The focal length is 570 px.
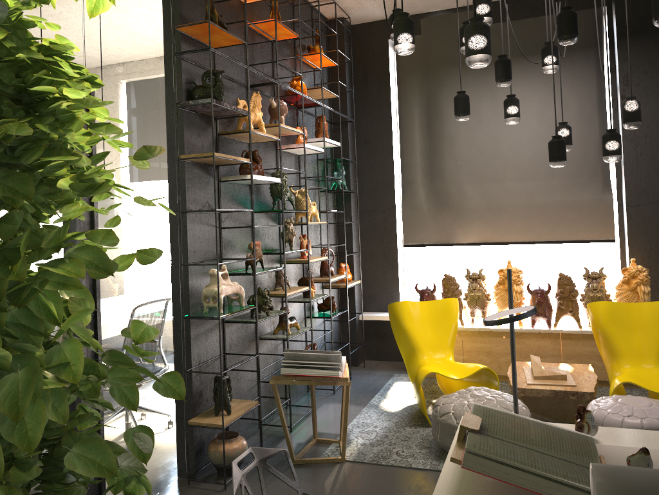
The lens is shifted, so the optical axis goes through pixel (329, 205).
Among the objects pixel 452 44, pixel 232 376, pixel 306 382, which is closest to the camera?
pixel 306 382

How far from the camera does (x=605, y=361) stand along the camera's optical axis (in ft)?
15.1

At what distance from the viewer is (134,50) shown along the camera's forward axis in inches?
134

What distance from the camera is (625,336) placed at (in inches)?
178

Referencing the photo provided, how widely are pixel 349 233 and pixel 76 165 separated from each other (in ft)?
18.3

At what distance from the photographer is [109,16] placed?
3.21m

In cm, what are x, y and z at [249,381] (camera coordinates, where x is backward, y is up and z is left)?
(-439, -135, 62)

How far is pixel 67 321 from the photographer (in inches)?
37.1

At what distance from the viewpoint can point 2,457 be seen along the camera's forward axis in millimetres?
700

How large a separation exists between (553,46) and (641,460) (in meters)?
3.34

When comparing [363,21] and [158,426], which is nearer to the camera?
[158,426]

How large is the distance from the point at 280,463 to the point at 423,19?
15.9ft

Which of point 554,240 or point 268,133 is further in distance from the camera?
point 554,240

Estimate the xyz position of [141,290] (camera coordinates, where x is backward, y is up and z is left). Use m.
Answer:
(-3.35, -0.50, 1.11)

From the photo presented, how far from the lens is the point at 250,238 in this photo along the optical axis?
452 cm

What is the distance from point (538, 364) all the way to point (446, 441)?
49.5 inches

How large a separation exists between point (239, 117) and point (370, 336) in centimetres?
342

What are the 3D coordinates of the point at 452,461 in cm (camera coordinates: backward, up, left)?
(-161, -72, -35)

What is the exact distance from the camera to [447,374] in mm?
4526

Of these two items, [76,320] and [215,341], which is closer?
[76,320]

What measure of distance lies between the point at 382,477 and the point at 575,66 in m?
4.49

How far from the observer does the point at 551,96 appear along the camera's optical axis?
5.97m

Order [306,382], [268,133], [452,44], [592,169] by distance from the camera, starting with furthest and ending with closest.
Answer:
[452,44] → [592,169] → [268,133] → [306,382]
